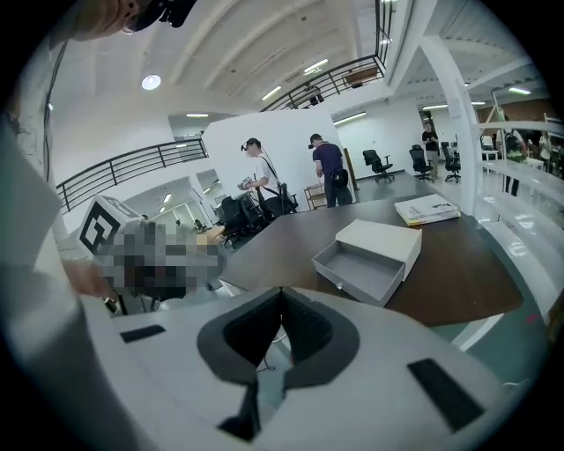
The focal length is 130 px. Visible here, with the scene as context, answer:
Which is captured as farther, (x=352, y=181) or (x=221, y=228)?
(x=352, y=181)

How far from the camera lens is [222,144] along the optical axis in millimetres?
3475

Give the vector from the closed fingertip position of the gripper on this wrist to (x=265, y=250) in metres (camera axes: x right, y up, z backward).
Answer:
(-0.085, -0.104, -0.645)

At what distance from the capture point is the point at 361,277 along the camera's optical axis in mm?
340

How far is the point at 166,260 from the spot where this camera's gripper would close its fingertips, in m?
0.129

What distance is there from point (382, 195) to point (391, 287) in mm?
3536

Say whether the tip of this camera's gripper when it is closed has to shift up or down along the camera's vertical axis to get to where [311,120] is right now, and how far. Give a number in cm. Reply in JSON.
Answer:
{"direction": "up", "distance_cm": 219.2}

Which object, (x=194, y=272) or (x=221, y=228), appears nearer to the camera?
(x=194, y=272)

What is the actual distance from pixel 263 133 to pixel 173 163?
3112 mm

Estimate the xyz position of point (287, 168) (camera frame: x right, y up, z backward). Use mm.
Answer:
(141, 1280, -2984)

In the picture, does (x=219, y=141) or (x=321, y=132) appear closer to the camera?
(x=321, y=132)

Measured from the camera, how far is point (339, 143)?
91.63 inches

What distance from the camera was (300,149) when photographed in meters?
2.673

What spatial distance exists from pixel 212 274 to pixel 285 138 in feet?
10.557

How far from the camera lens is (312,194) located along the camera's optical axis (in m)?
2.938

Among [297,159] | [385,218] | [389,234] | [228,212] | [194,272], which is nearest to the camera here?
[194,272]

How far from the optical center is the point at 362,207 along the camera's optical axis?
30.52 inches

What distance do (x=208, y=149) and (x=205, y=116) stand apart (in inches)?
65.56

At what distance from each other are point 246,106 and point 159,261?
21.289 feet

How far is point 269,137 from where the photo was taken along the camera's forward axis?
9.264ft

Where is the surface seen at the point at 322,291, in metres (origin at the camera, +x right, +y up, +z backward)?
(0.124, -0.204, -0.366)

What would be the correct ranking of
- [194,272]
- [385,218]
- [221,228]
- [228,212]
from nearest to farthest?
[194,272]
[385,218]
[221,228]
[228,212]

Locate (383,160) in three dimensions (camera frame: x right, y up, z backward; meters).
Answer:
(3.575, 2.195, -3.743)

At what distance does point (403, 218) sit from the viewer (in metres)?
0.488

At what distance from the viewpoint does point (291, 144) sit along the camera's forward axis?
106.21 inches

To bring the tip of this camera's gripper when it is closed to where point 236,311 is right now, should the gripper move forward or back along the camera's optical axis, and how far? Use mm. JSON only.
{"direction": "back", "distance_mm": 40}

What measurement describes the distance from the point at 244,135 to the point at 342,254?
3733 millimetres
